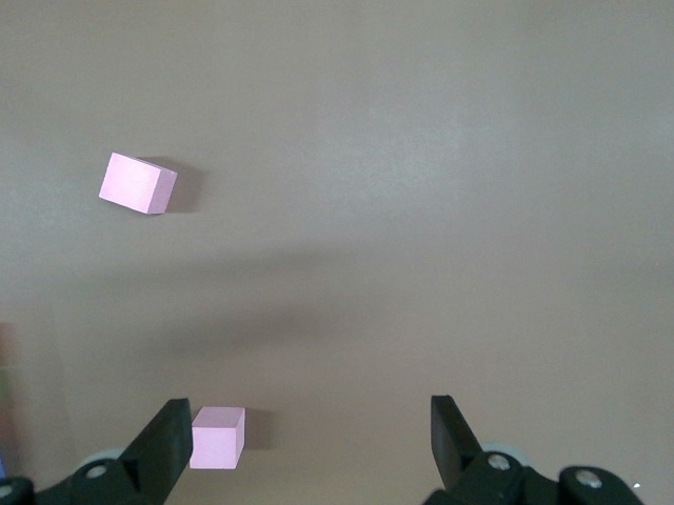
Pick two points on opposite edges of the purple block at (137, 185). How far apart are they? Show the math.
Actual size ≈ 5.9 cm
Edges: (130, 207), (145, 162)
Apparent size = sqrt((145 - 130)^2 + (207 - 162)^2) = 47 px
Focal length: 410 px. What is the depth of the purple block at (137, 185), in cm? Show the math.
Distance = focal length * actual size / apparent size = 410 * 5.9 / 47 = 51.5 cm
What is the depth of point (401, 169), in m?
0.56
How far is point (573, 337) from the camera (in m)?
0.60
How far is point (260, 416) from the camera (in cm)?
60.3
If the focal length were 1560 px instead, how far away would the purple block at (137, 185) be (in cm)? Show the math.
Distance = focal length * actual size / apparent size = 1560 * 5.9 / 47 = 195.8 cm
